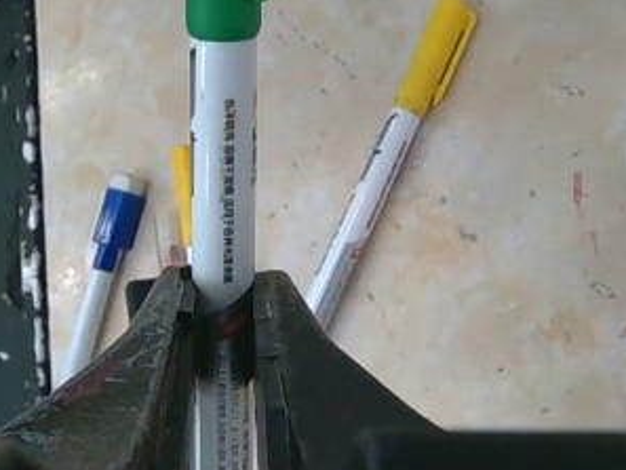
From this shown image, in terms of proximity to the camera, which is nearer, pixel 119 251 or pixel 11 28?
pixel 119 251

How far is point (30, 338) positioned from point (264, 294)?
25.3cm

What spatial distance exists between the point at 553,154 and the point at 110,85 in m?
0.20

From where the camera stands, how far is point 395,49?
0.29 m

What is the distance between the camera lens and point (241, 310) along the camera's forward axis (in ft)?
0.44

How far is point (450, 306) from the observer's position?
0.26 meters

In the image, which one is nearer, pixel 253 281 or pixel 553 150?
pixel 253 281

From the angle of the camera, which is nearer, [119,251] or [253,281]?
[253,281]

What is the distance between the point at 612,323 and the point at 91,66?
25.3 centimetres

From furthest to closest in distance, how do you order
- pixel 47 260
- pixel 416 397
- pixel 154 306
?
pixel 47 260 → pixel 416 397 → pixel 154 306

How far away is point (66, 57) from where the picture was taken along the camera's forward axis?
38.5 cm

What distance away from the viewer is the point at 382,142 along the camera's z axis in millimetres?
271

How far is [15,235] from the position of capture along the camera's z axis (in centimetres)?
37.3

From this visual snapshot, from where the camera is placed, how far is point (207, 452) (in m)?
0.14

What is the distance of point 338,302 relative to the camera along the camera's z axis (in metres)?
0.28

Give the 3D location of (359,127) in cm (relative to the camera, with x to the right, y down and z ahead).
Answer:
(1.6, -3.8, 29.0)

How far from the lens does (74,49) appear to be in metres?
0.38

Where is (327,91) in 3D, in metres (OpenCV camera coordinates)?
(0.005, -0.053, 0.300)

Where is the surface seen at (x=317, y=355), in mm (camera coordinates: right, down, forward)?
(0, 15, 103)

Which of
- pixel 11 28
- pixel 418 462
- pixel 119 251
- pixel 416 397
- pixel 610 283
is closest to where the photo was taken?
pixel 418 462

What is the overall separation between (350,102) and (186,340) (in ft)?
0.63

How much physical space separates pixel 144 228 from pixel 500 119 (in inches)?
5.90

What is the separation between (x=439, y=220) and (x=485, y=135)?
0.03 meters
